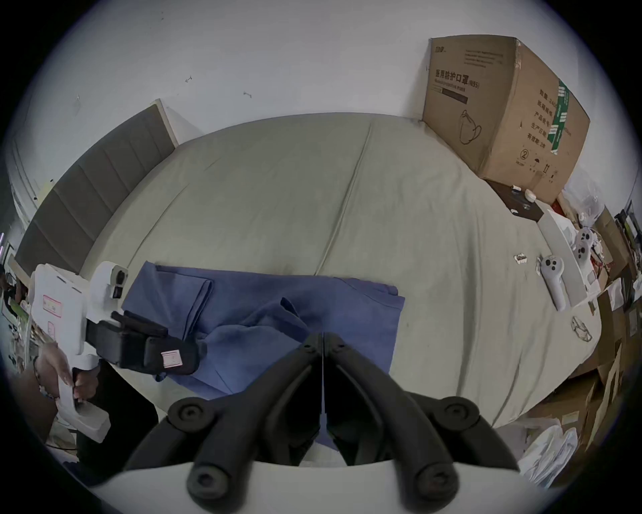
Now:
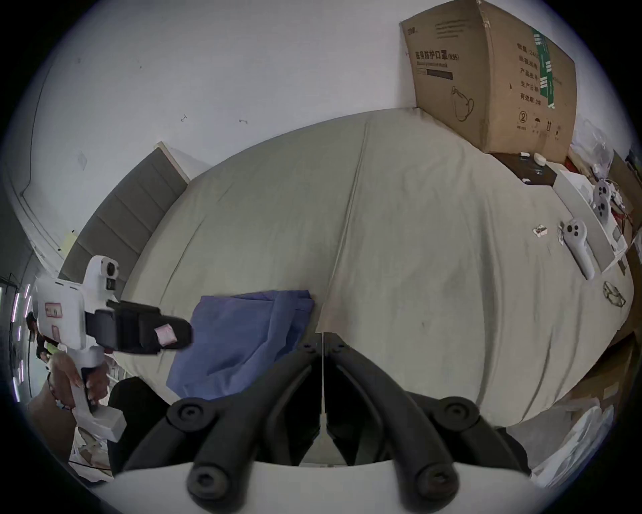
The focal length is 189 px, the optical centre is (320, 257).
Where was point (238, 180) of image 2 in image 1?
[230, 152]
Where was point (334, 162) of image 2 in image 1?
[334, 154]
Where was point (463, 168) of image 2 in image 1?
[458, 187]
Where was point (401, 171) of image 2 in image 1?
[399, 176]
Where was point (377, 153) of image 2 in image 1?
[377, 154]
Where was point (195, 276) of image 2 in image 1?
[169, 244]
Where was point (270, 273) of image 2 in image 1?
[254, 252]
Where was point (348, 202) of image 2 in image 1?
[344, 195]
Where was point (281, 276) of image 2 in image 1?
[266, 257]
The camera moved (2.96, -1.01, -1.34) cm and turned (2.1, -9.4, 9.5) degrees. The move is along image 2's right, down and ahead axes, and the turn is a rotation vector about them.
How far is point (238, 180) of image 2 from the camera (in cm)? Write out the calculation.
Same point in image 1: (230, 152)
Lens distortion: too large to triangulate
Depth by eye ≈ 64.8 cm
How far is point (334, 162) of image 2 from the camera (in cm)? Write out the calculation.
Same point in image 1: (334, 154)
Lens distortion: too large to triangulate
Depth by eye ≈ 49.0 cm
